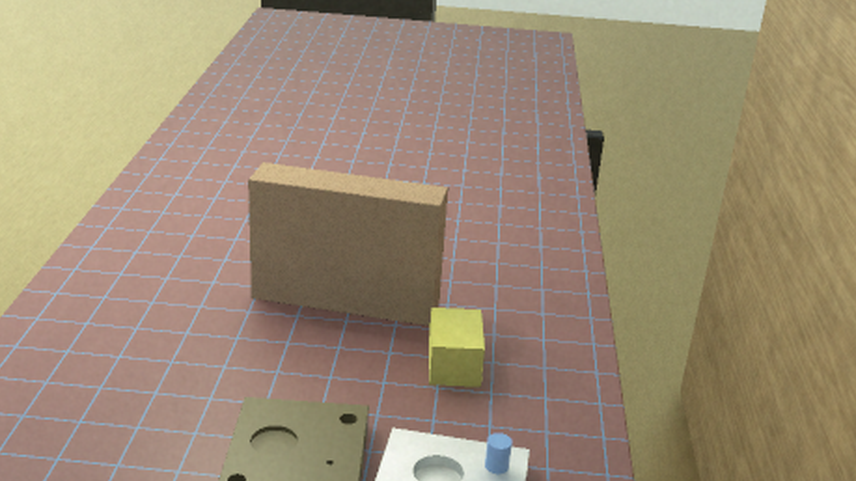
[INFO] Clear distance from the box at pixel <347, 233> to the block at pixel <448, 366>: 1.3 in
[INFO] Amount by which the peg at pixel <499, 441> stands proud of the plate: 1.0 in
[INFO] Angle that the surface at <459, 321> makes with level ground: 0°
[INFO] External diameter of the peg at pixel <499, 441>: 0.8 in
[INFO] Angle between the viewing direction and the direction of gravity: 62°
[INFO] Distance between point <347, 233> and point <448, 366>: 6.8 in
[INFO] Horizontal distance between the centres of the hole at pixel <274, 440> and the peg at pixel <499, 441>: 7.3 in
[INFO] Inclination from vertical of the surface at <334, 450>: 90°
